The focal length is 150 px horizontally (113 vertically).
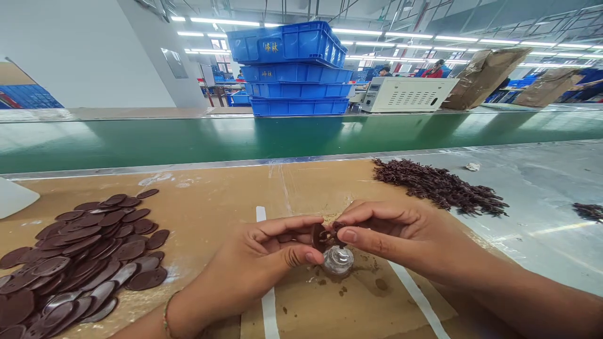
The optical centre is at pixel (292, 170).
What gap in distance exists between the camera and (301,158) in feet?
1.431

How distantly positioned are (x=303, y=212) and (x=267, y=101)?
0.840 m

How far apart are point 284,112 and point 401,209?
929mm

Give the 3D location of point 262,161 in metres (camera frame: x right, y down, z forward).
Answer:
(-0.084, -0.035, 0.418)

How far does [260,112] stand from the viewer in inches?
34.19

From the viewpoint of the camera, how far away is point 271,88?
73.5 cm

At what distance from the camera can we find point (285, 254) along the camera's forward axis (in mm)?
130

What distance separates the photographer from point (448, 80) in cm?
95.4

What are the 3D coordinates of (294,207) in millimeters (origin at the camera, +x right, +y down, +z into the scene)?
(4, 92, 275)

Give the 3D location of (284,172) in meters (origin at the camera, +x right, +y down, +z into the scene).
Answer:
(-0.019, 0.006, 0.372)

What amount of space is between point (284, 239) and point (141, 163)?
1.732 metres

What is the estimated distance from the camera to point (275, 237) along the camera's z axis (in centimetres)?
16.3

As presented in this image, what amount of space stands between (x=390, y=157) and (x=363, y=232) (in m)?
0.443

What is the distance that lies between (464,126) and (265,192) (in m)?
2.259

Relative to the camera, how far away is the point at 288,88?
76.2cm

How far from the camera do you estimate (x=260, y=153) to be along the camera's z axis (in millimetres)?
1149

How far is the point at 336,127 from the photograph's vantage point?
3.453ft
